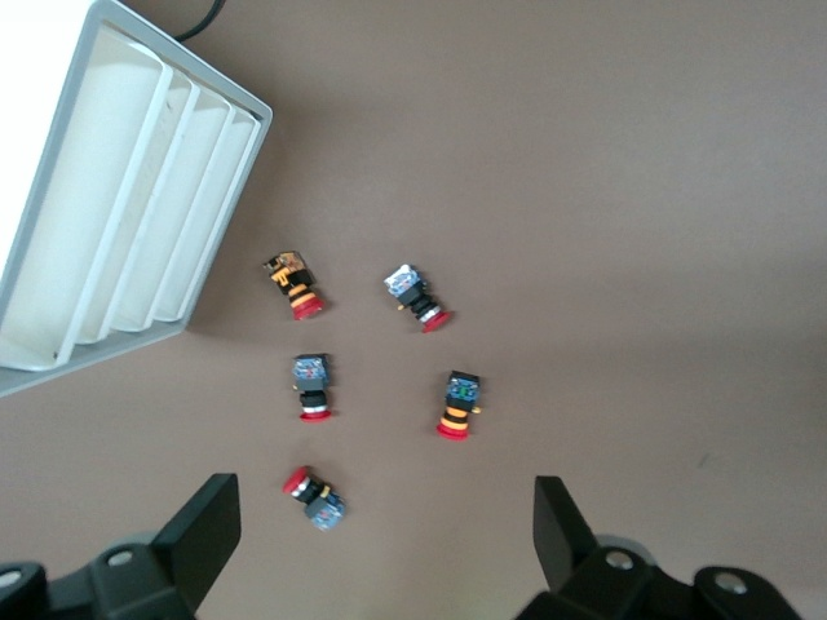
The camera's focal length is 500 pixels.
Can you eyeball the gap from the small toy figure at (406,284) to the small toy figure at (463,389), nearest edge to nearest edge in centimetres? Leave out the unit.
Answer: 5.4
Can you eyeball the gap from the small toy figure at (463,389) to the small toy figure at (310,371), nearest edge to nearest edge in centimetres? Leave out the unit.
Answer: 13.0
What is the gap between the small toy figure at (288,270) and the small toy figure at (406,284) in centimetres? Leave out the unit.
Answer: 7.9
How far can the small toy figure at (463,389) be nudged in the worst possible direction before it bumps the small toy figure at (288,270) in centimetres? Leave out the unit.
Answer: 16.7
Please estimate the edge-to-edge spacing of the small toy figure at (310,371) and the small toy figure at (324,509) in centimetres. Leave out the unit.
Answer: 6.6
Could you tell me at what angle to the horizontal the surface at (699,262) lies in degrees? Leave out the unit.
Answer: 0
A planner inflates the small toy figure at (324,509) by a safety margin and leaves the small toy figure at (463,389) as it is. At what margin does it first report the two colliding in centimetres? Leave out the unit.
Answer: 16.0
